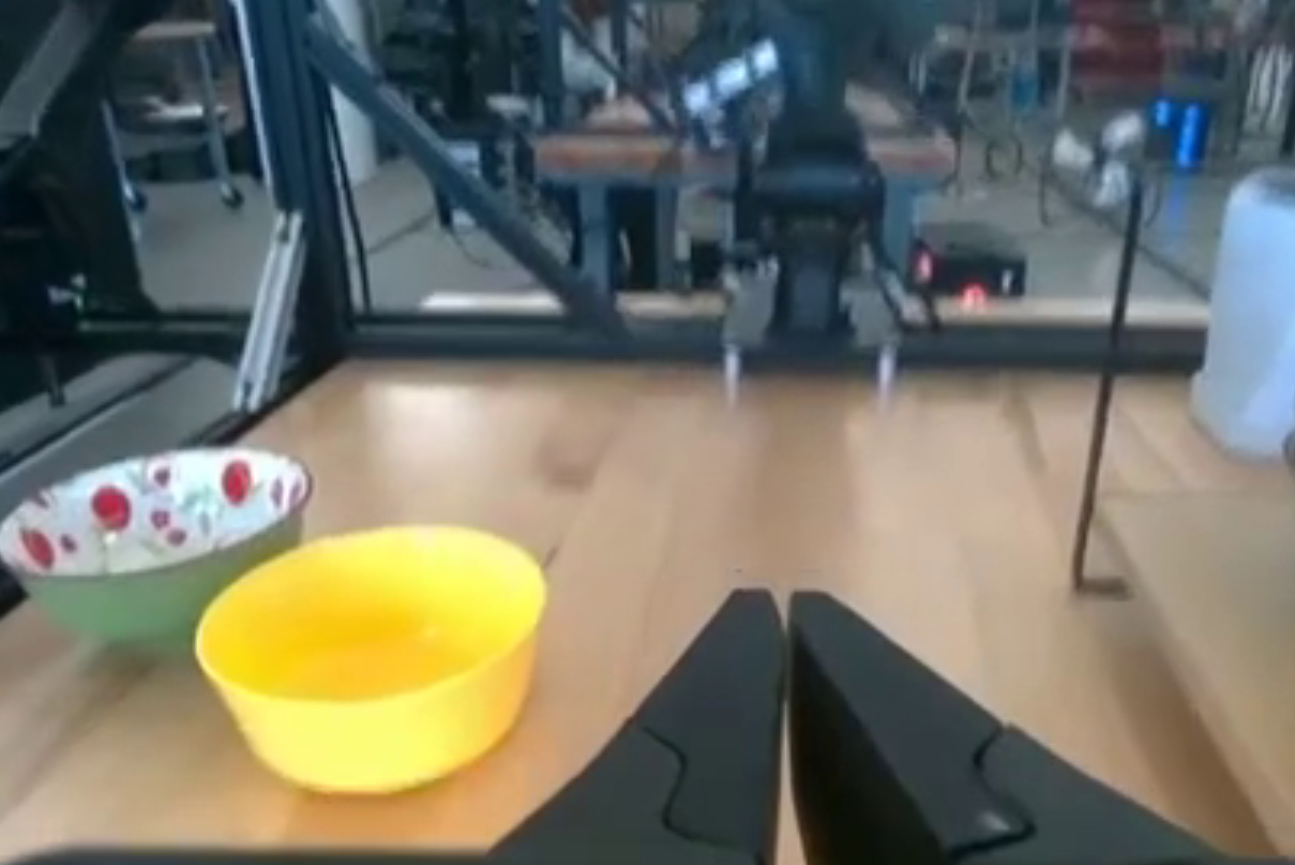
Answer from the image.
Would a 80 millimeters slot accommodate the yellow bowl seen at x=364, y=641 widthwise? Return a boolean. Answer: false
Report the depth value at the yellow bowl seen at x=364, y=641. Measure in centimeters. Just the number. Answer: 41.4
